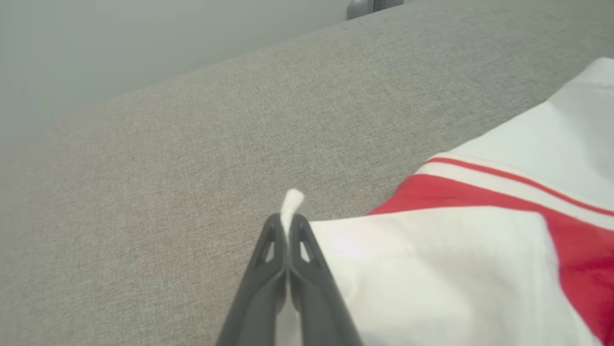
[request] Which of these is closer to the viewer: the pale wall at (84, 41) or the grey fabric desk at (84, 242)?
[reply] The grey fabric desk sits closer.
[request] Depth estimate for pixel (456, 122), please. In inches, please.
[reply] It's 7.8in away.
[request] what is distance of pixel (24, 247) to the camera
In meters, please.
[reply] That's 0.185m.
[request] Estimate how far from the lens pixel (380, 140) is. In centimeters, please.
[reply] Its depth is about 19.7cm.
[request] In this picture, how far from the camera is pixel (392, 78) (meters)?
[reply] 0.233m, roughly.
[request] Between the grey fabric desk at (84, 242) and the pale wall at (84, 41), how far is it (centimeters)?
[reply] Looks like 43.1cm.
